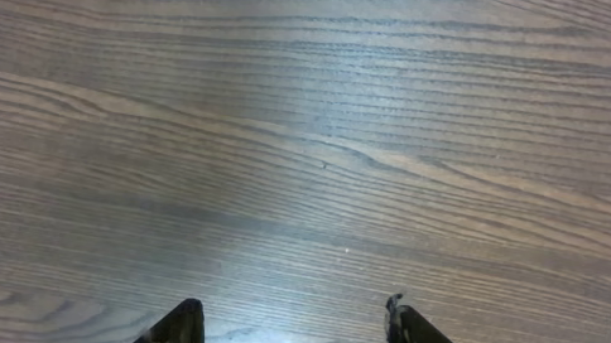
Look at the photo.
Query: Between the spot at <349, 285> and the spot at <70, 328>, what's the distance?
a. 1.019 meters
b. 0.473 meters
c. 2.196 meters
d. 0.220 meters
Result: d. 0.220 meters
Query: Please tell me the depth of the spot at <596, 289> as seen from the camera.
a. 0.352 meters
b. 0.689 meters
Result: a. 0.352 meters
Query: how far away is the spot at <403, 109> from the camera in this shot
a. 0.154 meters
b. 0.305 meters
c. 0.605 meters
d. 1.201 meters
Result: b. 0.305 meters
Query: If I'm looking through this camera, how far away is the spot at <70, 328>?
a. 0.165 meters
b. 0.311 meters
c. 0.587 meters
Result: b. 0.311 meters
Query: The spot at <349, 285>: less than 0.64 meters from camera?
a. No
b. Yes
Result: b. Yes
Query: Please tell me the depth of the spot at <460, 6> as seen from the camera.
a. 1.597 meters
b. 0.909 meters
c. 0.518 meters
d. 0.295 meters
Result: d. 0.295 meters
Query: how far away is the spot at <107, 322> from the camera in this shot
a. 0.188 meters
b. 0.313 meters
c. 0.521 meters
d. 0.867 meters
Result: b. 0.313 meters
